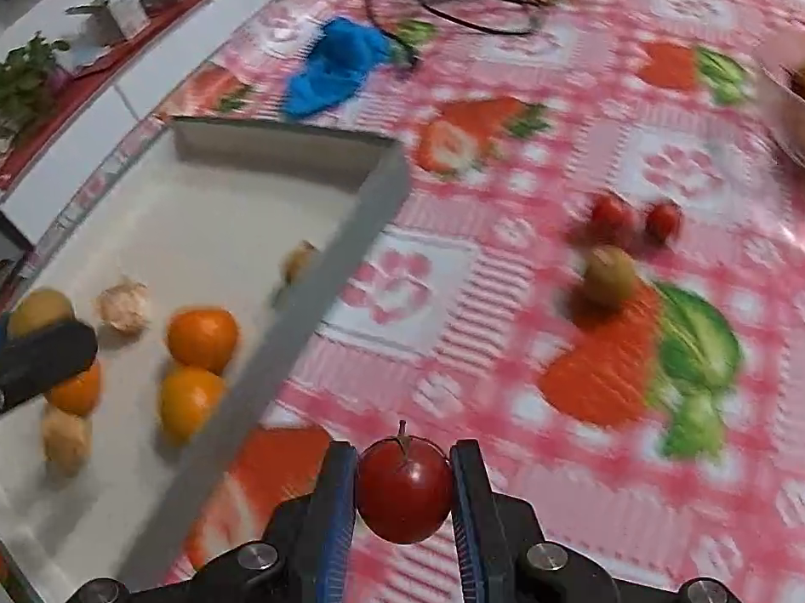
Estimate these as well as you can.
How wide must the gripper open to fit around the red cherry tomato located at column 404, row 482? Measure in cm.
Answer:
2.3 centimetres
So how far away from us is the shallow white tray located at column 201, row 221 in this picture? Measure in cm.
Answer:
31.9 centimetres
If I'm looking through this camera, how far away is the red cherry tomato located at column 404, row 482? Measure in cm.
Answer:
10.3 centimetres
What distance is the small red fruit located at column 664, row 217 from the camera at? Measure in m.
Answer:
0.219 metres
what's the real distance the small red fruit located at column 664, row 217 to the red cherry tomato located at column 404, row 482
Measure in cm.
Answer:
18.5 centimetres
